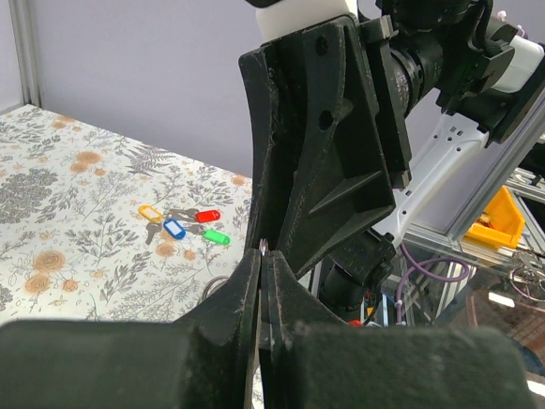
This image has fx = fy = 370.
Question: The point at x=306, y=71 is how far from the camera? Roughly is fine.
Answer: The camera is 17 centimetres from the point at x=306, y=71.

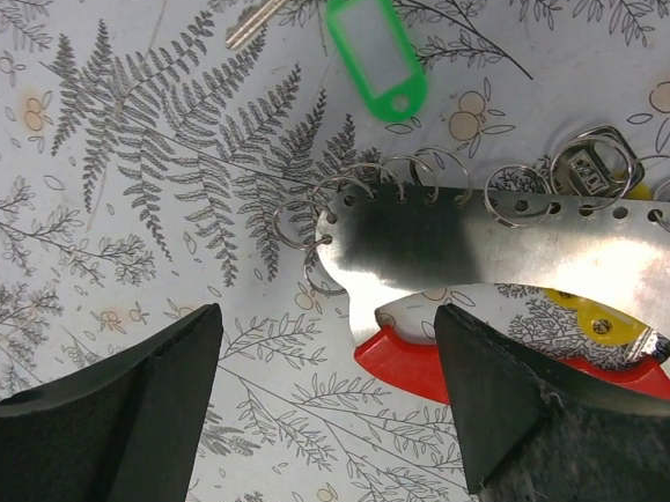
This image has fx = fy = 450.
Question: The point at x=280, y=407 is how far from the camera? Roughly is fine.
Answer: The camera is 20 centimetres from the point at x=280, y=407.

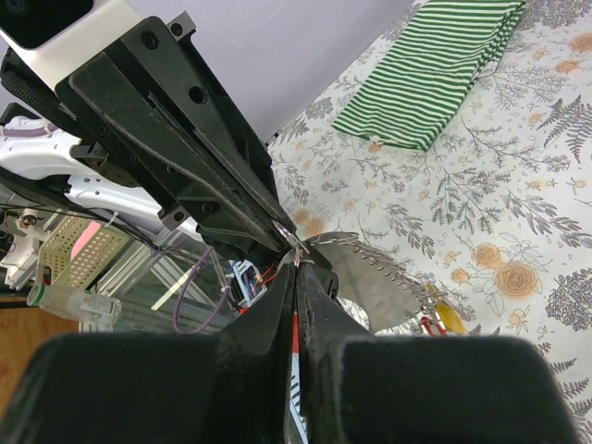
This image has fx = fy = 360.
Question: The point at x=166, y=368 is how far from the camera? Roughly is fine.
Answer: The camera is 3 centimetres from the point at x=166, y=368.

